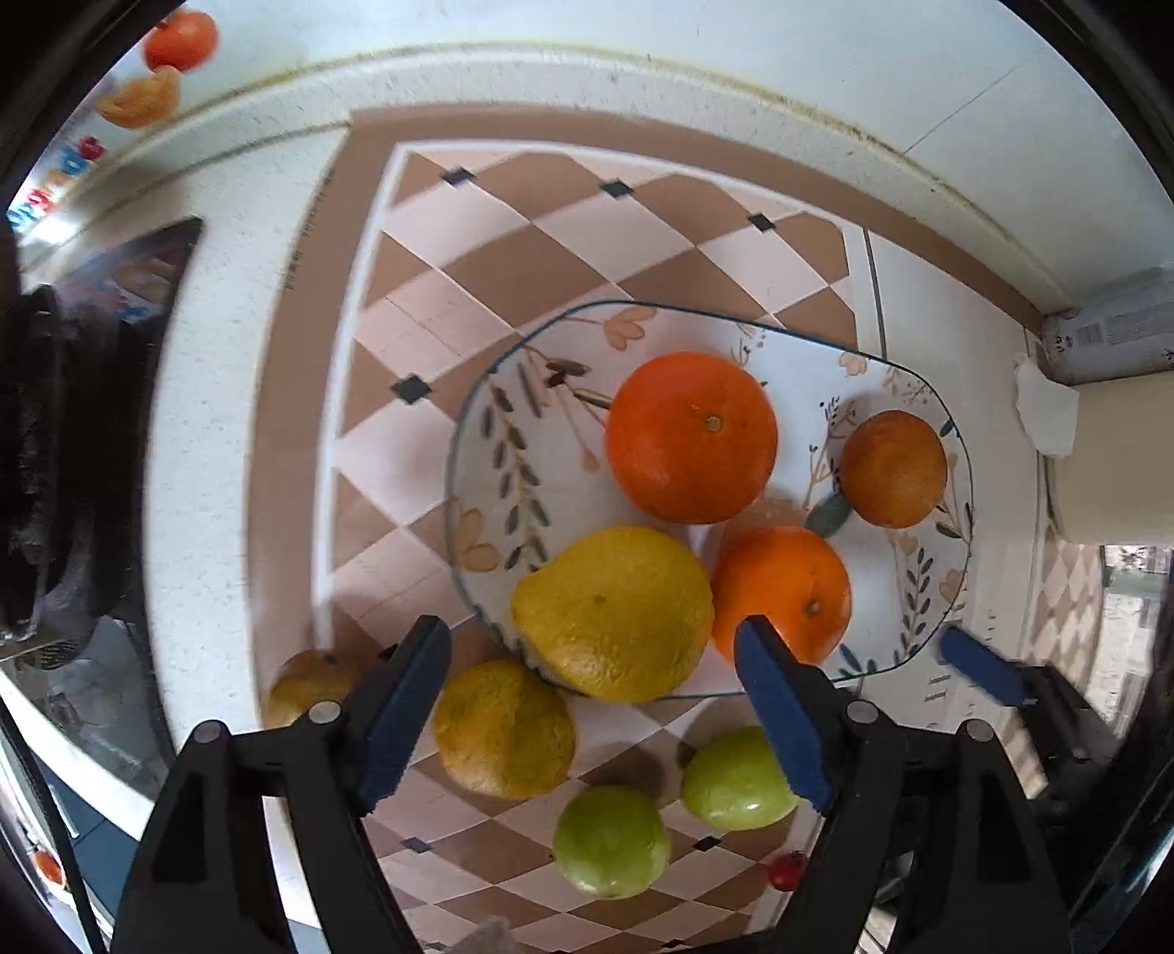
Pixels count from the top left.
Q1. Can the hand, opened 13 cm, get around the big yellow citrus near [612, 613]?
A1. yes

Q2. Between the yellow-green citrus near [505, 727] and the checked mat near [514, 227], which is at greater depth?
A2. the checked mat

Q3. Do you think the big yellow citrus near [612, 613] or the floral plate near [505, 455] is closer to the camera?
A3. the big yellow citrus

